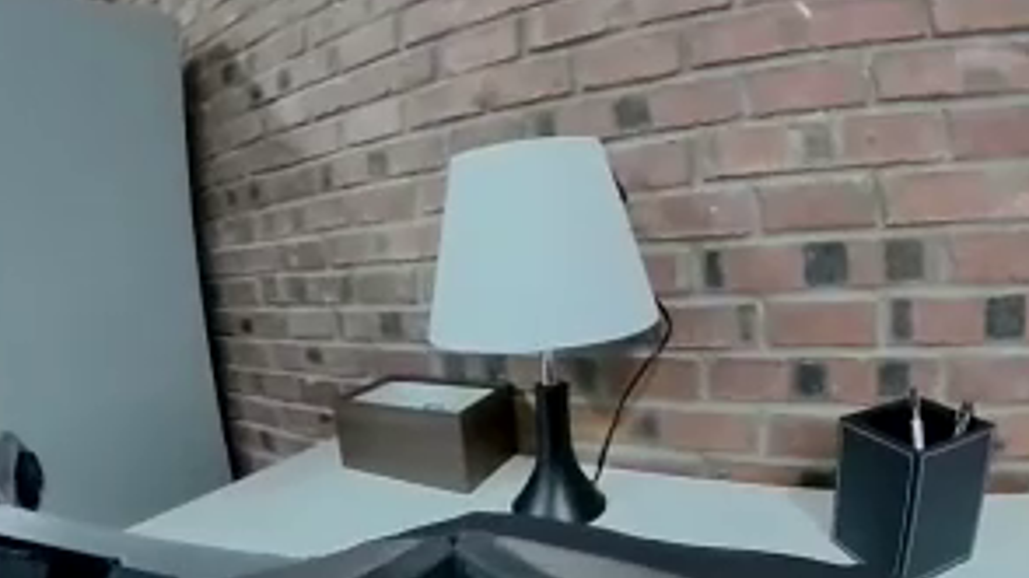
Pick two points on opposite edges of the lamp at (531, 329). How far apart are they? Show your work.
True size ≈ 18.7 cm
Edge pixels: (432, 329), (649, 329)
Apparent size = 649 - 432 = 217 px
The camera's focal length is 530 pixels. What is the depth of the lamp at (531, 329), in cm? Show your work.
Distance = focal length * true size / apparent size = 530 * 18.7 / 217 = 45.7 cm
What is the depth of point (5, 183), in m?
0.643
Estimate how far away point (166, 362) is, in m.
0.874
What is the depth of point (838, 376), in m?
0.469
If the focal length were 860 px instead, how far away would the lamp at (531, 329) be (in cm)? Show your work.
Distance = focal length * true size / apparent size = 860 * 18.7 / 217 = 74.1 cm
